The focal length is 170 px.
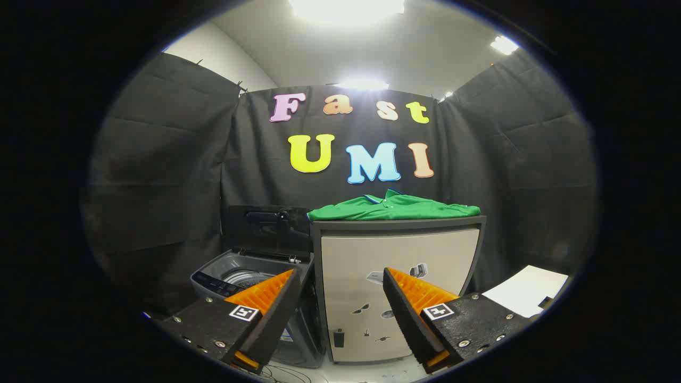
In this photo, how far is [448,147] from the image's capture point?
3.607ft

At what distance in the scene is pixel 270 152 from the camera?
1105 millimetres

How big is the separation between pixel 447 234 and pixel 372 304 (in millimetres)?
251

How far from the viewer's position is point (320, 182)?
1.15 m

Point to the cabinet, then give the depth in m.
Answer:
(376,292), 0.333 m

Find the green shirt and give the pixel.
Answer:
(393,208)

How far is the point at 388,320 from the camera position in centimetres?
33.3

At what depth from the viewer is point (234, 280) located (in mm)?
526

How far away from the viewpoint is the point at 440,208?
1.393 ft

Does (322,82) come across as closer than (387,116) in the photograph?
No

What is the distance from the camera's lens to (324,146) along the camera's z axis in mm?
1179

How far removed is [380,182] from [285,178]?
2.106 feet

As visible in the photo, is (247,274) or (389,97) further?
(389,97)

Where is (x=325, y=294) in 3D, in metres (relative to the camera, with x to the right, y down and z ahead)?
(-0.046, 0.249, 0.334)

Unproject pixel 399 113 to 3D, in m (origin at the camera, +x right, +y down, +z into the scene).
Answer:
(0.425, -0.781, 1.187)

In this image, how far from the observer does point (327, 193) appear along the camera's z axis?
3.760 feet

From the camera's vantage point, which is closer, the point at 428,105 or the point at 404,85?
the point at 428,105

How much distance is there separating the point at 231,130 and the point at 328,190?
0.93 metres

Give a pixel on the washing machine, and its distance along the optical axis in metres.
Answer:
(250, 276), 0.557 metres

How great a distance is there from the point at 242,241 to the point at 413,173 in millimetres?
1112
